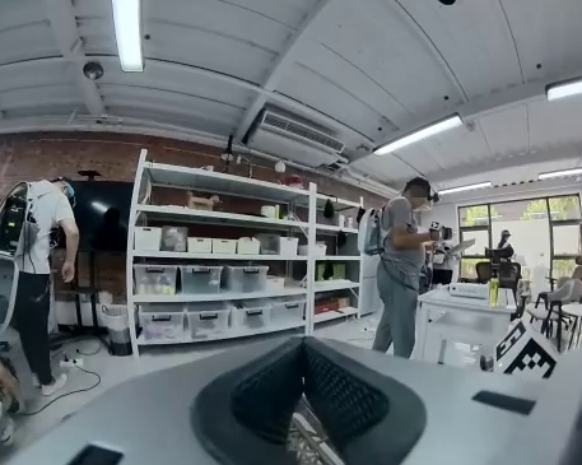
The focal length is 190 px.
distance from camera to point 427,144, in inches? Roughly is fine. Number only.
101
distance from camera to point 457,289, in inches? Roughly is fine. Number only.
39
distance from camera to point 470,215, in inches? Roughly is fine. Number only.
157
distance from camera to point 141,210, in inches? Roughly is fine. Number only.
61
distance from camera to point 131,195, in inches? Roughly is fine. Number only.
63
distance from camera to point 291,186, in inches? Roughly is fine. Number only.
96
